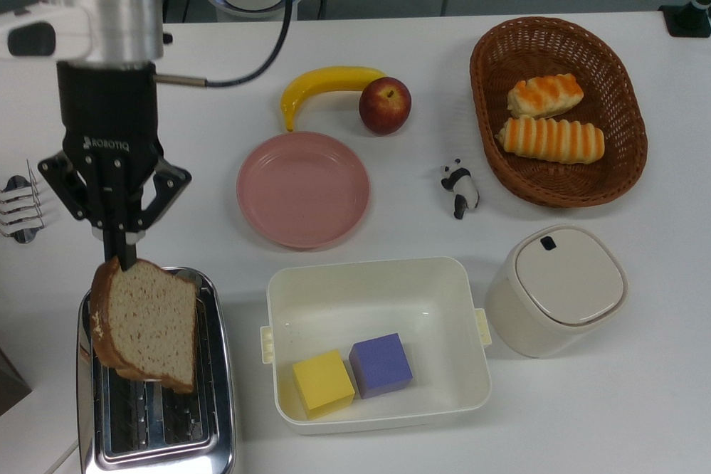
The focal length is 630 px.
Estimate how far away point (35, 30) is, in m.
0.434
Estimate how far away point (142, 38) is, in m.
0.466
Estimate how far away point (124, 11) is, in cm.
44.9
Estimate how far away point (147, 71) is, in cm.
49.7
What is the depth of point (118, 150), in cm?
51.4
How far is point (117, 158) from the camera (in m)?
0.507
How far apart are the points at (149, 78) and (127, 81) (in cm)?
2.7
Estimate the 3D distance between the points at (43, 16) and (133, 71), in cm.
9.1
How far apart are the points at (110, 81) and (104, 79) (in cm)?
0.4
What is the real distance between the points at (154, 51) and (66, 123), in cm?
8.9
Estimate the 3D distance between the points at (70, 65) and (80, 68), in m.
0.008
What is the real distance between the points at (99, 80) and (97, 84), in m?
0.003
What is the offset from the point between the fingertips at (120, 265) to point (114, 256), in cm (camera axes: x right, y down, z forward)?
-0.3, -0.8, -0.6
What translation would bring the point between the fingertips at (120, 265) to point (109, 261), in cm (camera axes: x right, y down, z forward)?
-0.7, -0.3, -1.2
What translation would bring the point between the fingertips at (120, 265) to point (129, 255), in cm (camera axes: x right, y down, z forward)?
1.2, -0.8, -1.4
